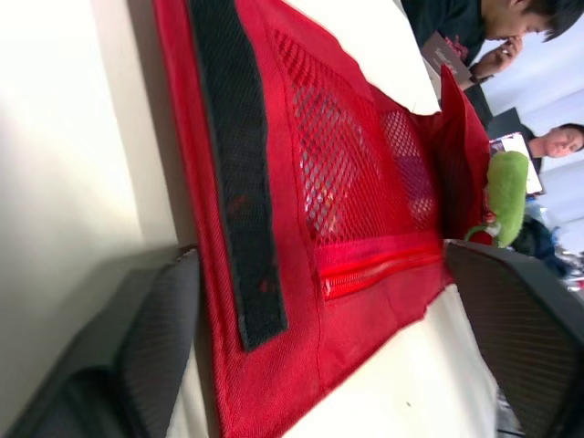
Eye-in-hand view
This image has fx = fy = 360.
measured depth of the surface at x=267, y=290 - 10.3 cm.
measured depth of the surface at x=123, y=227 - 8.6 cm.
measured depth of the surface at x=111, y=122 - 9.1 cm.
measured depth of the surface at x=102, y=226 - 8.3 cm.
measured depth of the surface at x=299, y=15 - 15.7 cm.
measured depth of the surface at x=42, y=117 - 7.8 cm.
